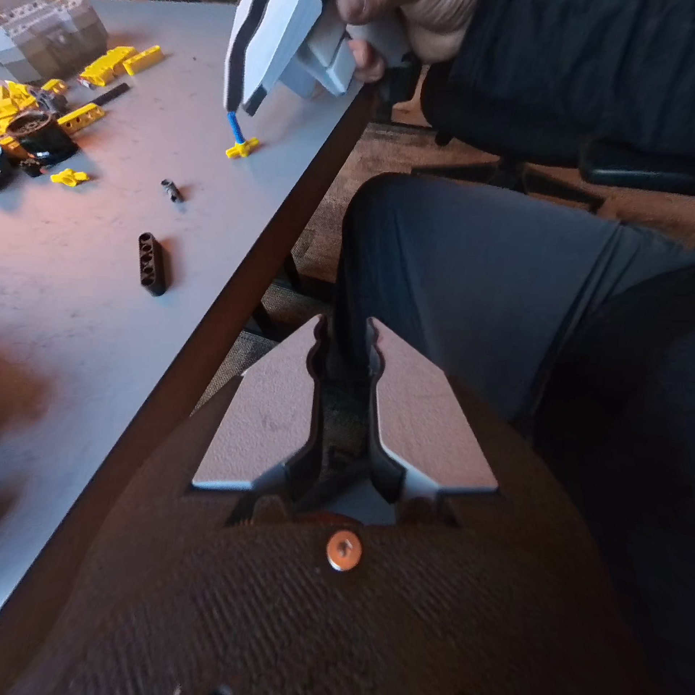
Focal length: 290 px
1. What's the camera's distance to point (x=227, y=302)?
The depth is 15.2cm.
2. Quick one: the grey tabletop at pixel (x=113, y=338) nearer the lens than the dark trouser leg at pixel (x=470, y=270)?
Yes
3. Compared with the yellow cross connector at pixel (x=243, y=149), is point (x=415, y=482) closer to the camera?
Yes
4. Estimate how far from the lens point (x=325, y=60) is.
Roughly 17.6cm from the viewpoint.
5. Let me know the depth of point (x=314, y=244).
107.4cm or so.
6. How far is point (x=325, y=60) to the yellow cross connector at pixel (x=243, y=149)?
About 7.2cm.
